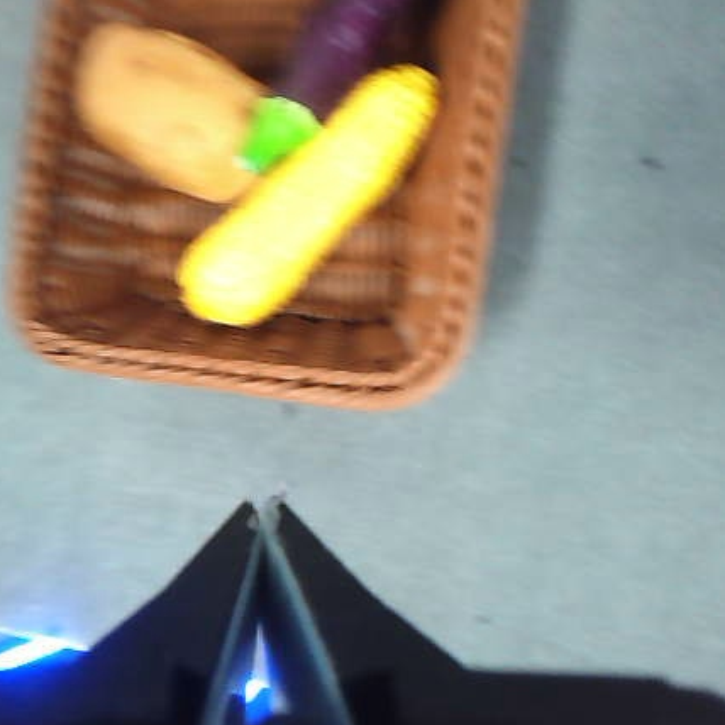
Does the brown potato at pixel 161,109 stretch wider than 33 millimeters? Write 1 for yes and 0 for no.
1

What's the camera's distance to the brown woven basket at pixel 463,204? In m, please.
0.273 meters

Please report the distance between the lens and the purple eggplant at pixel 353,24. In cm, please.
29.0 centimeters

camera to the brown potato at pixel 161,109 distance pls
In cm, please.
29.5 centimeters

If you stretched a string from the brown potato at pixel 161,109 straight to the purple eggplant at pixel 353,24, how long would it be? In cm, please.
7.9 centimeters

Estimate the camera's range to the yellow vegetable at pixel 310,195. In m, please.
0.301 meters

